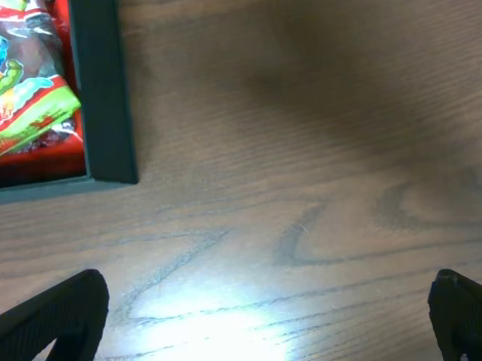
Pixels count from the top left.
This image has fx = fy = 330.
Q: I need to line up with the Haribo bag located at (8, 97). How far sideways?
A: 14.5 cm to the left
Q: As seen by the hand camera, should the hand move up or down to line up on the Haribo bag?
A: Up
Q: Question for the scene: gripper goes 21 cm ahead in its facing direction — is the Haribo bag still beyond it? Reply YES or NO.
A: NO
